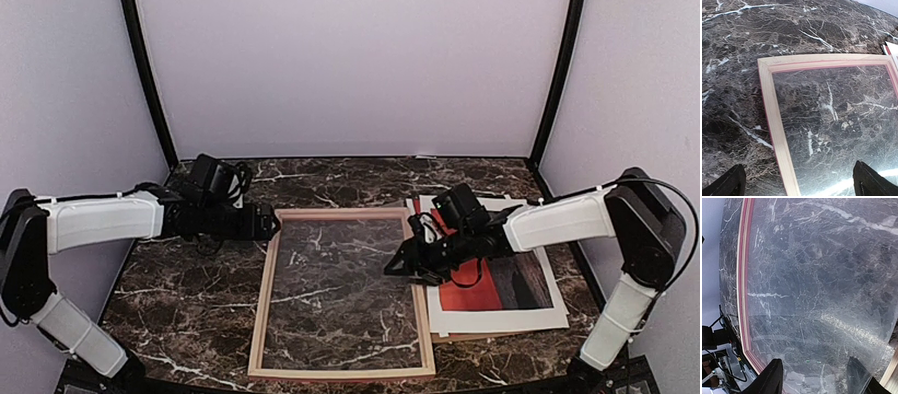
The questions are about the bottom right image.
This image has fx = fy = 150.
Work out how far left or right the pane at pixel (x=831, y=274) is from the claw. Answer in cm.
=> The lateral offset of the pane at pixel (x=831, y=274) from the gripper fingertips is 1.5 cm to the right.
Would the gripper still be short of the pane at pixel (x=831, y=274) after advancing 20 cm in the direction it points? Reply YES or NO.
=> NO
